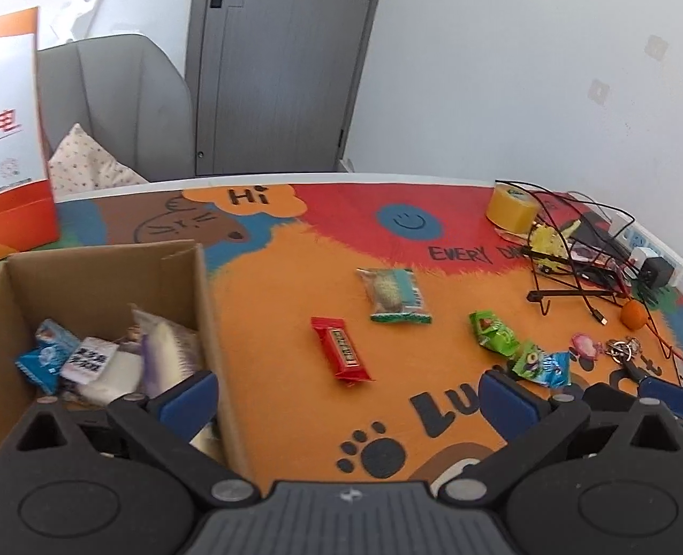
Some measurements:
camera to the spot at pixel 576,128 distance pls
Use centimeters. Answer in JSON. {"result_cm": 82.3}
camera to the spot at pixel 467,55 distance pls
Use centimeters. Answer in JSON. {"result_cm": 115.3}
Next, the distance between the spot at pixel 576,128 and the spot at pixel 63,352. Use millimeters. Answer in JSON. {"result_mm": 1076}
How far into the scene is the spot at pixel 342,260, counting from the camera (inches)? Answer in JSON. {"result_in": 17.7}
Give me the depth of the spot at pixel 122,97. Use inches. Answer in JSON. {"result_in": 29.7}
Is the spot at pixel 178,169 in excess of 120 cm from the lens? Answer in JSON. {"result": false}
